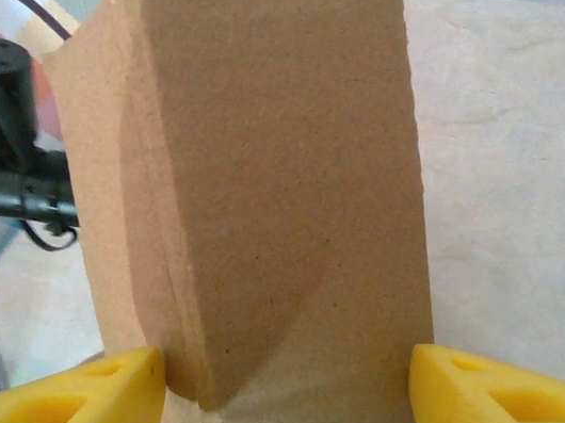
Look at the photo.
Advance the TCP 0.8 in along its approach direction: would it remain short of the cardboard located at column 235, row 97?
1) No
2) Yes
1)
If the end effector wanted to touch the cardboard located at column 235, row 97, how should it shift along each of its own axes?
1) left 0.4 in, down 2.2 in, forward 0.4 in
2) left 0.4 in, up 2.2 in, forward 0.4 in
2)
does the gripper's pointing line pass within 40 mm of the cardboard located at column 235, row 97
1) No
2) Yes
1)
